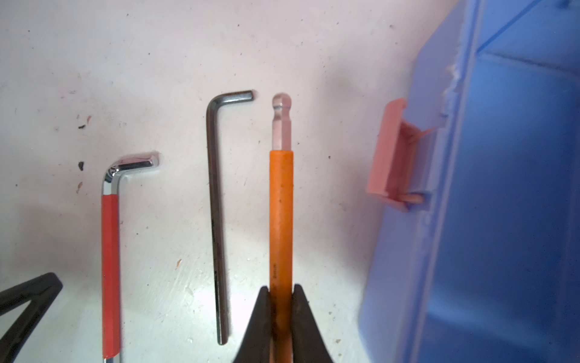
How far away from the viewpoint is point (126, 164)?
185mm

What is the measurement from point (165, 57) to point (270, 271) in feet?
0.73

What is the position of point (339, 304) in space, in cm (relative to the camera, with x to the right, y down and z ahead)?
(5.0, 9.5, 16.6)

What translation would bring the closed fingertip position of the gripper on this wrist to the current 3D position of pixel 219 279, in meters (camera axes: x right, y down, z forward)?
(-0.049, 0.027, 0.077)

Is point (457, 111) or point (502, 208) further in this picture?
point (502, 208)

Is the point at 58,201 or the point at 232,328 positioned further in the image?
the point at 58,201

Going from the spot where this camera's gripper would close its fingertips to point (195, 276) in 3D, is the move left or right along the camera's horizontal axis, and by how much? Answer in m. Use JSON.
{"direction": "left", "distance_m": 0.071}

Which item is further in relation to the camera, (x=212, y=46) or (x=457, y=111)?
(x=212, y=46)

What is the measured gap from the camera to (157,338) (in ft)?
0.57

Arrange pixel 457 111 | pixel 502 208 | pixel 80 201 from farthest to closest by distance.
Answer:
pixel 80 201 > pixel 502 208 > pixel 457 111

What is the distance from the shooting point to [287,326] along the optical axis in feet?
0.27

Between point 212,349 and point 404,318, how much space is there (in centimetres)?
15.4

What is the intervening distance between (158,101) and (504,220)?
318 mm

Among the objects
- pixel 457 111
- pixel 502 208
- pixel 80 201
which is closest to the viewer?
pixel 457 111

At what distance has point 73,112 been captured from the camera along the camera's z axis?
20.6 centimetres

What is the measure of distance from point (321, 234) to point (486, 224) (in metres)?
0.13

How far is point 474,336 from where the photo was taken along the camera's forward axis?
0.507ft

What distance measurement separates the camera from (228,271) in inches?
6.93

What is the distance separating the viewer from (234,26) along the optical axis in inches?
7.99

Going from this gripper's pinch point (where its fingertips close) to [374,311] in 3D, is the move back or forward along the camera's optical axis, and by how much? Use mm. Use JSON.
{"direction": "forward", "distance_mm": 44}

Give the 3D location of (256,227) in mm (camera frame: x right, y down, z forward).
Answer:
(-20, 39, 179)

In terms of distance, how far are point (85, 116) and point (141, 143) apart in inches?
2.70

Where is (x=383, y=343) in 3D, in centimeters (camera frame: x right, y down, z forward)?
(6.1, 8.8, 11.7)

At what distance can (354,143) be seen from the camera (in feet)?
0.59

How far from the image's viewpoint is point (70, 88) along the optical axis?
20.9cm

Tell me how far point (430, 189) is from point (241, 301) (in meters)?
0.16

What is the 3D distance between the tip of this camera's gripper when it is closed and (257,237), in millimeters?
85
